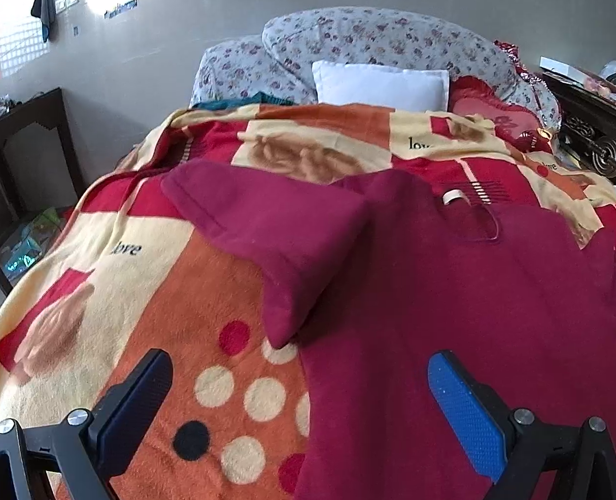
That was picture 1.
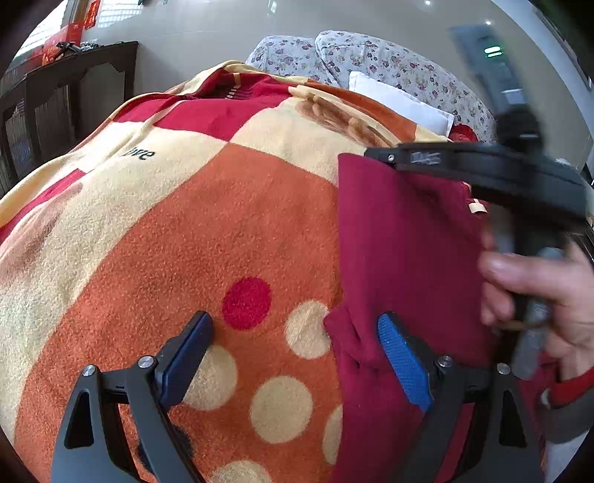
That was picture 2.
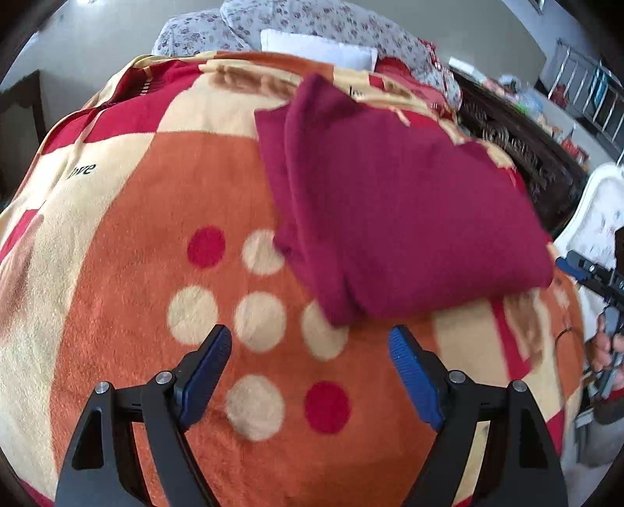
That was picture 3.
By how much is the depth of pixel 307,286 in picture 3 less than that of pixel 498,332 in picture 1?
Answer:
56 millimetres
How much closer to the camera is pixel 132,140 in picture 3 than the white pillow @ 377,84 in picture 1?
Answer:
572 millimetres
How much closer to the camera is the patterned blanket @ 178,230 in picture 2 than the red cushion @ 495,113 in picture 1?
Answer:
616 millimetres
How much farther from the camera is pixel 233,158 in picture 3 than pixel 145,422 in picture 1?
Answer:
116 millimetres
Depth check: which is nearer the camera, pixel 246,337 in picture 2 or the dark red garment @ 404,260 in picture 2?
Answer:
pixel 246,337 in picture 2
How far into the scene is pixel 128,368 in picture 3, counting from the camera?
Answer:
95 millimetres
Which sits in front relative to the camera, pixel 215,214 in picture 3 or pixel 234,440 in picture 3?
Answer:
pixel 234,440 in picture 3
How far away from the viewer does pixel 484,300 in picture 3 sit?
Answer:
187 millimetres
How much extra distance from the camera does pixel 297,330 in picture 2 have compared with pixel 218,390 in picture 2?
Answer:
33 millimetres
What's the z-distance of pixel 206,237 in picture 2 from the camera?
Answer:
137 millimetres
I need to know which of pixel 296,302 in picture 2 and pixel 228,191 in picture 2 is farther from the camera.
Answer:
pixel 228,191 in picture 2
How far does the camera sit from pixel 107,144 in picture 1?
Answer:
1300 millimetres
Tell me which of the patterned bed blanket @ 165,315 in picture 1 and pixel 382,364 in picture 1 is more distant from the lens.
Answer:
the patterned bed blanket @ 165,315 in picture 1
